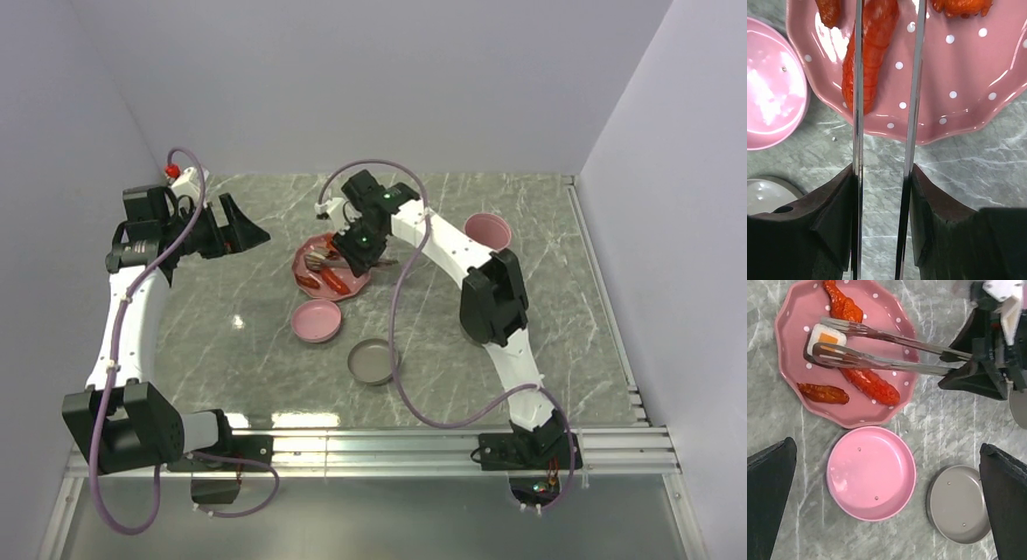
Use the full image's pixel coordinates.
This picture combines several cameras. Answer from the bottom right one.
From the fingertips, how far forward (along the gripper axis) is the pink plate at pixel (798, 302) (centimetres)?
That'd be 25.1 centimetres.
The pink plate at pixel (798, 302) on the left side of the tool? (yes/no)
yes
